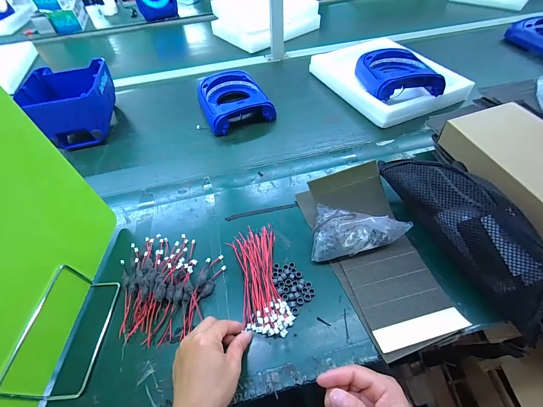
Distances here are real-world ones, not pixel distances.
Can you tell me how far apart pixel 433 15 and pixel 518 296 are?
1.289m

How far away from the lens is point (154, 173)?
1.887 ft

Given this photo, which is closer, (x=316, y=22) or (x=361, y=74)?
(x=361, y=74)

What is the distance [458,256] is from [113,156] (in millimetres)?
726

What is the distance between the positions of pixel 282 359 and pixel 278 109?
1.919ft

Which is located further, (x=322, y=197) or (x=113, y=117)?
(x=113, y=117)

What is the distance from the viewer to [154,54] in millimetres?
1197

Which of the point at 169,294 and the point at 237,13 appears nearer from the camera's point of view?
the point at 169,294

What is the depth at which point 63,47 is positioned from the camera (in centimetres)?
103.3

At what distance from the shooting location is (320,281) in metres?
0.387

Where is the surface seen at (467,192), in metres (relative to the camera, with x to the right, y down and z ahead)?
(0.271, -0.016, 0.352)

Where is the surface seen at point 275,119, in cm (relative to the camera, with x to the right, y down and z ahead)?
(1.0, -21.6, 65.6)

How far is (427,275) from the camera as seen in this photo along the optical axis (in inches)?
14.76

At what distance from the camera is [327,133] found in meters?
0.624

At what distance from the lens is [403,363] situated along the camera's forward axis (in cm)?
81.8

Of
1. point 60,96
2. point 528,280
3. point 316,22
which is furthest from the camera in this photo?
point 316,22

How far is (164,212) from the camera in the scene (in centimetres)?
49.8

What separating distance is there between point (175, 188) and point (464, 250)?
513mm

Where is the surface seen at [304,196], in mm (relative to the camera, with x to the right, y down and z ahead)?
(64, -13, 488)

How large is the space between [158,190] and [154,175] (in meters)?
0.060

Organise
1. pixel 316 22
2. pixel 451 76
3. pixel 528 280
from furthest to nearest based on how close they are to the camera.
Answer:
pixel 316 22 > pixel 451 76 > pixel 528 280

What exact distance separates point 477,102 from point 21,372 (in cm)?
85.8

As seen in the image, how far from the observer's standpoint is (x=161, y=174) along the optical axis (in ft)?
1.872
